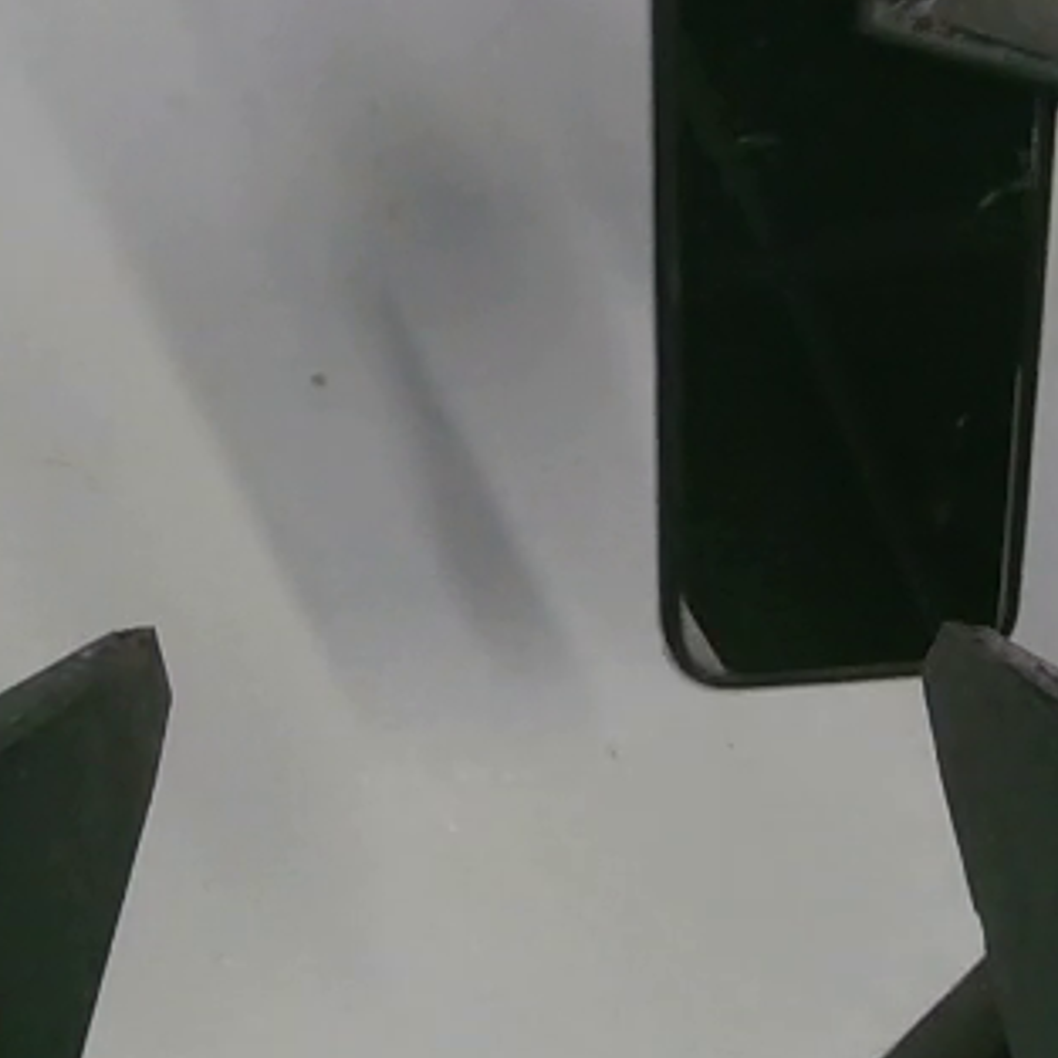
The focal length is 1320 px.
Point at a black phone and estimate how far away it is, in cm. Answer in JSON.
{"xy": [856, 180], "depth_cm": 24.8}
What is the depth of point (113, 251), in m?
0.345
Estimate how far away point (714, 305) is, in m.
0.252
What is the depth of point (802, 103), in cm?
24.3
